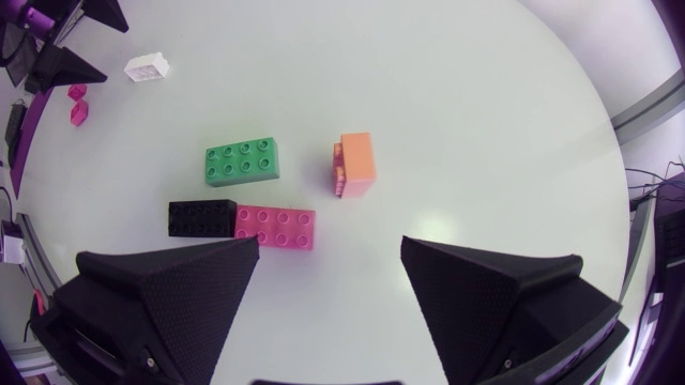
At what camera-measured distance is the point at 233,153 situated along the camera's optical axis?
19.1cm

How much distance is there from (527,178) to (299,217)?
25.1 centimetres

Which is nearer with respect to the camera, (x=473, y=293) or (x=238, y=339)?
(x=473, y=293)

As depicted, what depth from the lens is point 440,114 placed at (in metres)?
0.228

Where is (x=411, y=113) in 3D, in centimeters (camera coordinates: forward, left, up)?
(22.7, -7.7, 6.6)

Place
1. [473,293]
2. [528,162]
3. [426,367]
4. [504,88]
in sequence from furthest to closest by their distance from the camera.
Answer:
[504,88]
[528,162]
[426,367]
[473,293]

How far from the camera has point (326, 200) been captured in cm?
20.5

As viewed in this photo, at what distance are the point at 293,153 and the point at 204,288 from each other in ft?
0.524

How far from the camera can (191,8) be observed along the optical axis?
0.274 m

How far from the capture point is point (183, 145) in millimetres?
215

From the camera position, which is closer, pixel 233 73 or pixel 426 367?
pixel 426 367

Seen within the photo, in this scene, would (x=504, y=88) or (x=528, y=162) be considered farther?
(x=504, y=88)

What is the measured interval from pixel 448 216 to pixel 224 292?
0.193 m

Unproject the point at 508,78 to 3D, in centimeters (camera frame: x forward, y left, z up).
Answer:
(24.9, -24.0, 13.9)

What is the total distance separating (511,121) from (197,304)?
32.8cm

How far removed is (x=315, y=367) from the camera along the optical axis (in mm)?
168

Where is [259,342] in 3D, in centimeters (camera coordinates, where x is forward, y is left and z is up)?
(17.3, 6.5, -14.3)

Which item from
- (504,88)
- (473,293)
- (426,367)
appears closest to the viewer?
(473,293)

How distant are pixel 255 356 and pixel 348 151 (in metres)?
0.194

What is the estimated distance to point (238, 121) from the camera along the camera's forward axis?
8.72 inches

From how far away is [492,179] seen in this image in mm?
213

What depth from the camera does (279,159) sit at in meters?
0.213

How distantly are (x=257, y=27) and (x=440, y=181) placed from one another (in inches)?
11.02
